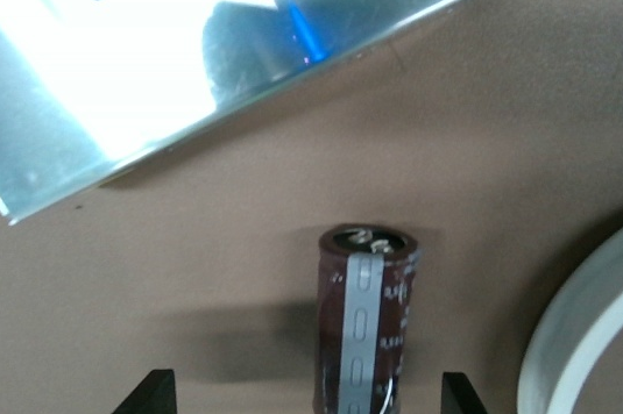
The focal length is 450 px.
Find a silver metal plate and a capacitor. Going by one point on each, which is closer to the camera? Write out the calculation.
Silver metal plate: pixel (106, 51), depth ≈ 9.8 cm
Capacitor: pixel (368, 261), depth ≈ 12.2 cm
Depths: 9.8 < 12.2
Answer: silver metal plate
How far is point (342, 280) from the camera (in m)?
0.126
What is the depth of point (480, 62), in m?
0.130
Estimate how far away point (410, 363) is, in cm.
16.4
